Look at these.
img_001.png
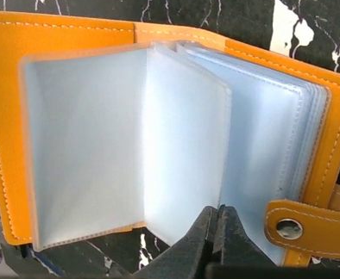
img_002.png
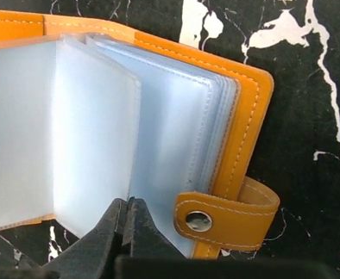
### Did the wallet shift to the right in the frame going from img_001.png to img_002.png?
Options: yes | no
no

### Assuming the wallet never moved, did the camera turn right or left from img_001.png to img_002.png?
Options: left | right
right

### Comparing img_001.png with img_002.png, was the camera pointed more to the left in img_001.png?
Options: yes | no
yes

